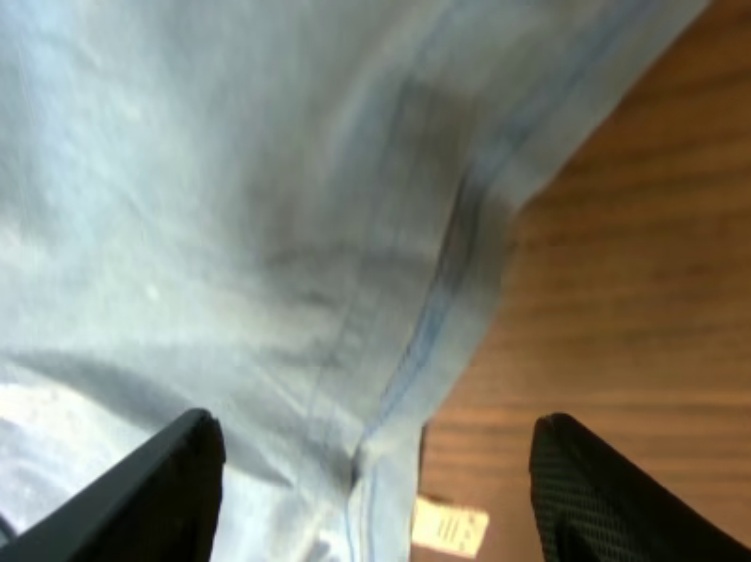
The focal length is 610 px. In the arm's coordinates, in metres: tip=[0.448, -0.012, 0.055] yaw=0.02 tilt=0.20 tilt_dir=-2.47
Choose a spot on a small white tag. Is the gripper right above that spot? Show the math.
Small white tag: pixel (448, 527)
Going straight down, the gripper lands at: (416, 237)
Offset right in the picture: about 0.016 m
Offset up in the picture: about -0.113 m
Picture right, in the arm's axes = (cos(yaw), sin(yaw)) = (cos(0.02), sin(0.02)) = (1.000, 0.020)
Picture up, in the arm's axes = (-sin(yaw), cos(yaw)) = (-0.020, 1.000)
Move = offset right * picture right + offset up * picture up = 0.016 * (1.000, 0.020) + (-0.113) * (-0.020, 1.000) = (0.018, -0.113) m
Target = tip + move = (0.448, -0.012) + (0.018, -0.113) = (0.466, -0.125) m
Distance to move = sqrt(0.018^2 + (-0.113)^2) = 0.114 m
Lined up (within 0.02 m)? 0.114 >= 0.02, so no
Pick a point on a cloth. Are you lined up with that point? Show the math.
Cloth: pixel (181, 113)
Going straight down, the gripper lands at: (416, 237)
Offset right in the picture: about -0.055 m
Offset up in the picture: about 0.026 m
Picture right, in the arm's axes = (cos(yaw), sin(yaw)) = (cos(0.02), sin(0.02)) = (1.000, 0.020)
Picture up, in the arm's axes = (-sin(yaw), cos(yaw)) = (-0.020, 1.000)
Move = offset right * picture right + offset up * picture up = -0.055 * (1.000, 0.020) + 0.026 * (-0.020, 1.000) = (-0.056, 0.025) m
Target = tip + move = (0.448, -0.012) + (-0.056, 0.025) = (0.392, 0.013) m
Distance to move = sqrt((-0.056)^2 + 0.025^2) = 0.061 m
Lined up (within 0.02 m)? 0.061 >= 0.02, so no
